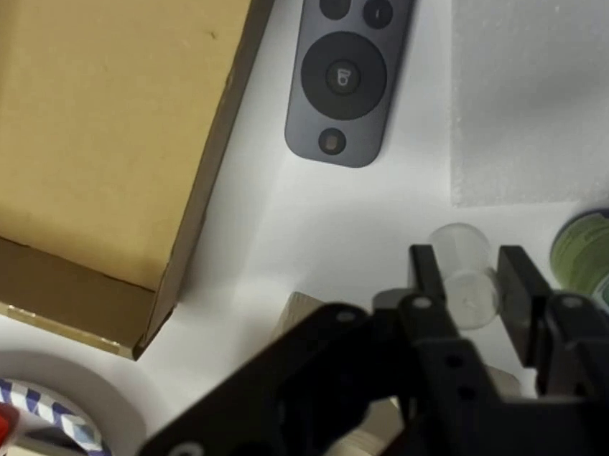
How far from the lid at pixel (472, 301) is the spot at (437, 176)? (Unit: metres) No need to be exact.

I'd say 0.11 m.

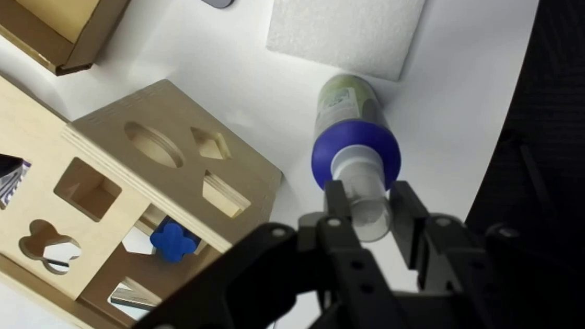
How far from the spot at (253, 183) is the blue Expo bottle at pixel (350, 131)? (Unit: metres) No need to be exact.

I'd say 0.13 m.

